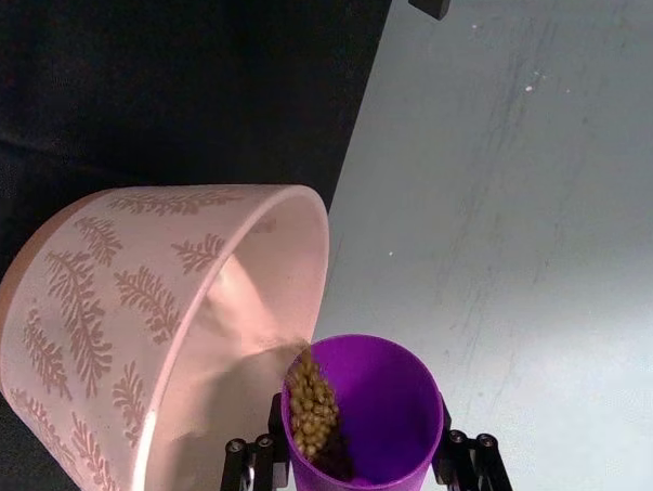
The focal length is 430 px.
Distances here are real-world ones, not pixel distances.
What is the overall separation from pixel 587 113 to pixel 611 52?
10.1cm

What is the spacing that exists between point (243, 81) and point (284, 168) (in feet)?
0.301

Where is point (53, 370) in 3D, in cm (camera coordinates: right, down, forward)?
(-7.6, 3.5, 11.7)

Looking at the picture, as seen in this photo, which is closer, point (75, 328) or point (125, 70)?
point (75, 328)

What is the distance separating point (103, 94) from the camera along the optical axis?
0.156 meters

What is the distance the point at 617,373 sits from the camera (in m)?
0.643

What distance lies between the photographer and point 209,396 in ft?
0.682

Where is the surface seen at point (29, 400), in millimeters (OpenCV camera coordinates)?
(-89, 46, 126)

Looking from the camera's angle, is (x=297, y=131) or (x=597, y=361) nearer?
(x=297, y=131)

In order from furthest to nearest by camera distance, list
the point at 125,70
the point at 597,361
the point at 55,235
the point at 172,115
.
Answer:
the point at 597,361 > the point at 172,115 > the point at 125,70 > the point at 55,235

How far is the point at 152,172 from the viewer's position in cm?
19.3

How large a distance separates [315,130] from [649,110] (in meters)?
0.598

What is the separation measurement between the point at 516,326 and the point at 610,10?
20.69 inches

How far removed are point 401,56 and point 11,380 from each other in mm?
760

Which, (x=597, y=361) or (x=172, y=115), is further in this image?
(x=597, y=361)

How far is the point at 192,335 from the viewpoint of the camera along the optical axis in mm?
220

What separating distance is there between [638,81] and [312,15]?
2.038ft

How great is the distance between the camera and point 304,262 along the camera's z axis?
0.689ft

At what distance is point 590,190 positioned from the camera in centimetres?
66.7

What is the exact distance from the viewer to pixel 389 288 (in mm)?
735

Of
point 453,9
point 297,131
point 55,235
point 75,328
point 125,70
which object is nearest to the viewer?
point 75,328

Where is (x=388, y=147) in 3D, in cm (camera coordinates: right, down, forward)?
(10.8, -17.1, 74.8)

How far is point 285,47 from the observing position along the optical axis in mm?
273
